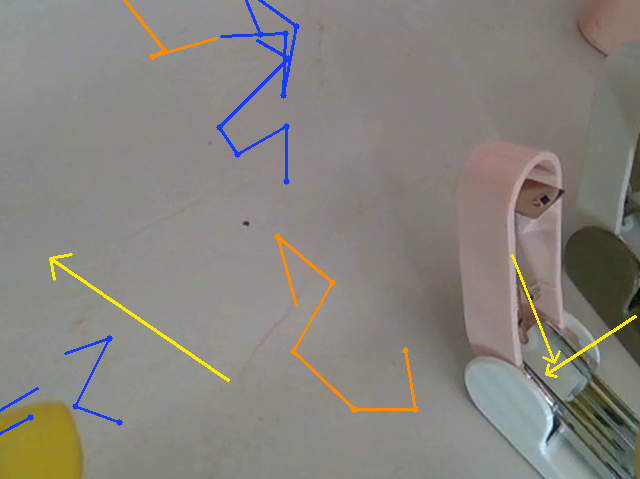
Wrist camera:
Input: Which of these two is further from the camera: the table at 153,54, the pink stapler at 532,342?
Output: The table.
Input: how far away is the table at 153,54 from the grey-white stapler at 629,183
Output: 161 mm.
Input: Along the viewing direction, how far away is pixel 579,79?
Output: 262 mm.
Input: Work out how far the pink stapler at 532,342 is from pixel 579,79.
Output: 147 mm.
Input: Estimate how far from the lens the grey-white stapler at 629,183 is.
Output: 179 mm.
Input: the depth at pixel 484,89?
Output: 246 mm.
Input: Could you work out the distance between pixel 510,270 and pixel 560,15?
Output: 194 mm.
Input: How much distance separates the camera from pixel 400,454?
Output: 167 mm.
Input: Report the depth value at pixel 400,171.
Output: 215 mm.
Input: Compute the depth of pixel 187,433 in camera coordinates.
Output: 159 mm.
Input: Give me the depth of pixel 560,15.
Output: 284 mm.
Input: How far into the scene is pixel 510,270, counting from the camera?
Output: 141 mm.
